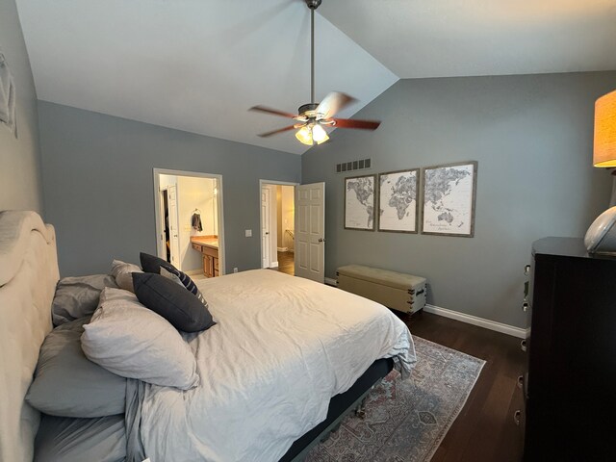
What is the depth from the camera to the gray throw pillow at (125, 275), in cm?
160.8
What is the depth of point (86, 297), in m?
1.470
